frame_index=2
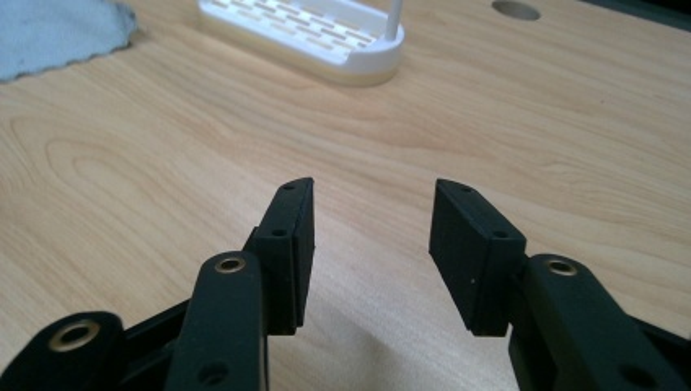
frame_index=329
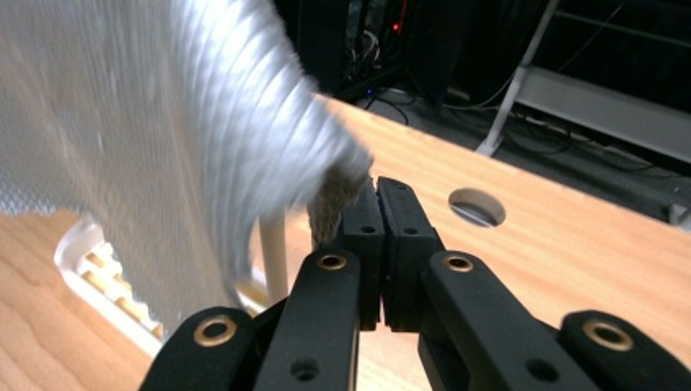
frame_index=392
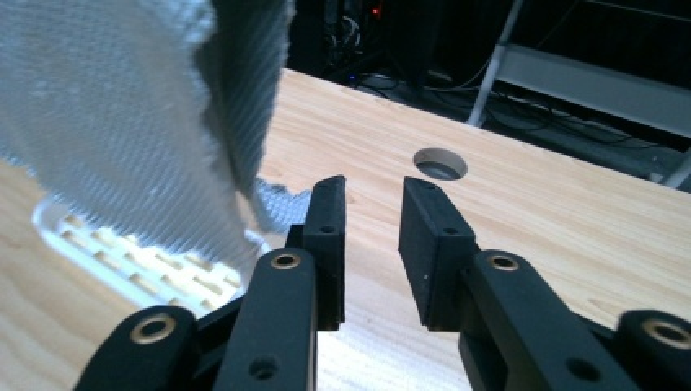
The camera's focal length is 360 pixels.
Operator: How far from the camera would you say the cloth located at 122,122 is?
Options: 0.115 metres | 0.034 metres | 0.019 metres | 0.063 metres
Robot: 0.115 metres
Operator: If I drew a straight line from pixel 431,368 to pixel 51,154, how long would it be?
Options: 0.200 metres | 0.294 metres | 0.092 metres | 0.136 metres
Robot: 0.200 metres
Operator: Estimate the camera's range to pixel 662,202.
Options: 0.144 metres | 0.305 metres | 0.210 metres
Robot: 0.305 metres
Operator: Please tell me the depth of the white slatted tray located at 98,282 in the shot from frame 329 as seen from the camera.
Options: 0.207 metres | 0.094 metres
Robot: 0.207 metres
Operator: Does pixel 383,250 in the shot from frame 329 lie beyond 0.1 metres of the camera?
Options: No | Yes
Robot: No
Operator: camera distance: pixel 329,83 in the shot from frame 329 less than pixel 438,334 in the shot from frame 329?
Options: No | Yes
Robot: No
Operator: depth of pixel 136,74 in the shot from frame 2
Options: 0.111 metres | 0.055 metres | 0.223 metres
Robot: 0.223 metres
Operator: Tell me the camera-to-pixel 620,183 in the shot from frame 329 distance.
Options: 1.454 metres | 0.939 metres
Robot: 1.454 metres
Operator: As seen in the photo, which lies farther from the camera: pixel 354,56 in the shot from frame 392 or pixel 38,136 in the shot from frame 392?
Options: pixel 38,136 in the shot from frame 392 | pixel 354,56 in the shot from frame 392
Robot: pixel 354,56 in the shot from frame 392
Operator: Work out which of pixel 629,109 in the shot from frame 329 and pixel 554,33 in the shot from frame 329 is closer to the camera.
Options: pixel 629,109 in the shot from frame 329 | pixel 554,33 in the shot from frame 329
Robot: pixel 629,109 in the shot from frame 329
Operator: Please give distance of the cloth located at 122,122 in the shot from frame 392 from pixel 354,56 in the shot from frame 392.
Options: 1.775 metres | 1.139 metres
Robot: 1.775 metres
